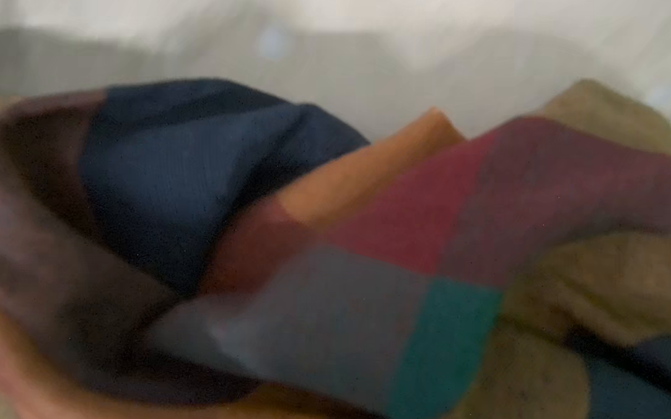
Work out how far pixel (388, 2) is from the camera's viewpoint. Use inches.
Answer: ~4.2 in.
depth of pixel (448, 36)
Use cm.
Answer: ~10.2 cm.
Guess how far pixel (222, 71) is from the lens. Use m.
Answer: ~0.122 m.
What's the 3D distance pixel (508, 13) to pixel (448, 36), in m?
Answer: ~0.016 m.
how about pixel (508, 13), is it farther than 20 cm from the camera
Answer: No.
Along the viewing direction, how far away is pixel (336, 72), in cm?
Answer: ~11.2 cm.
